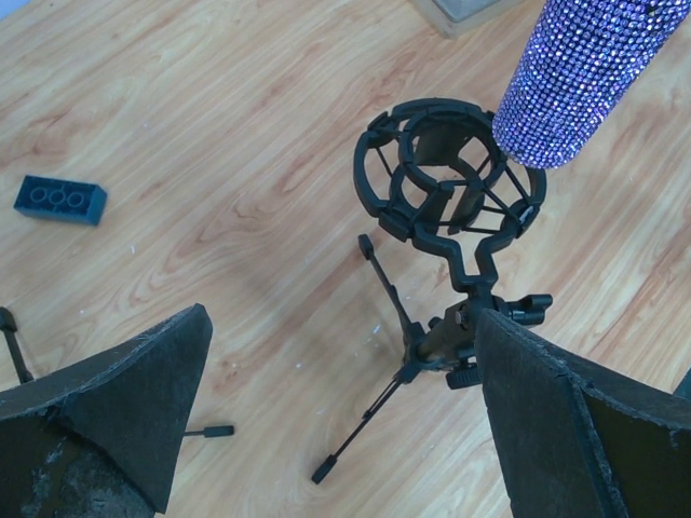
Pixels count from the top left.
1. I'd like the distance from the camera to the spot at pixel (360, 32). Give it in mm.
I'd estimate 485 mm.
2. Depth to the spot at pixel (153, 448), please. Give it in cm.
11 cm or so.
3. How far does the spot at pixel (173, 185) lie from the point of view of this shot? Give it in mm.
That's 421 mm.
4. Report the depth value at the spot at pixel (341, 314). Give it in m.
0.39 m from the camera.
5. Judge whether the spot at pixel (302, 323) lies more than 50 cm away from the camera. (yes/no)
No.
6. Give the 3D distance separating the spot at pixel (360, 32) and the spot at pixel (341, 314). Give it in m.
About 0.30 m apart.
